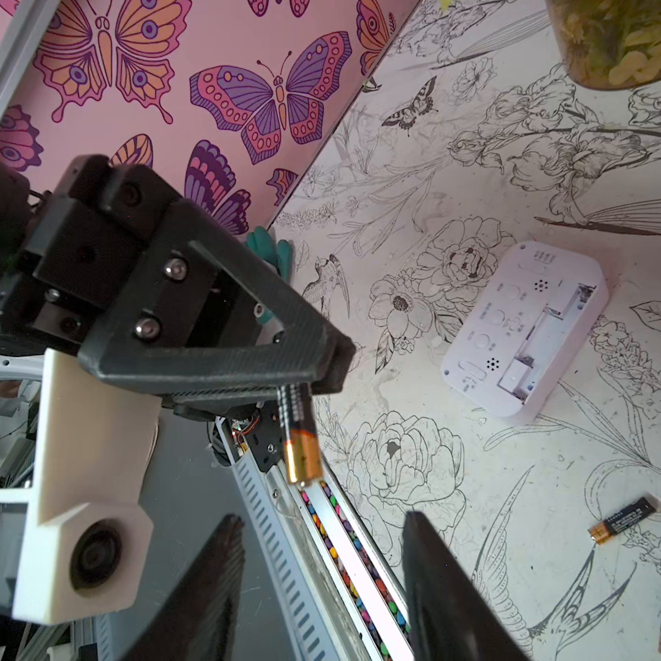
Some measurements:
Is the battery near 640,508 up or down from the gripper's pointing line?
down
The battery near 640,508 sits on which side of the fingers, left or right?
right
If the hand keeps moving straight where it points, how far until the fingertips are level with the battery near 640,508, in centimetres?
roughly 11.3 centimetres
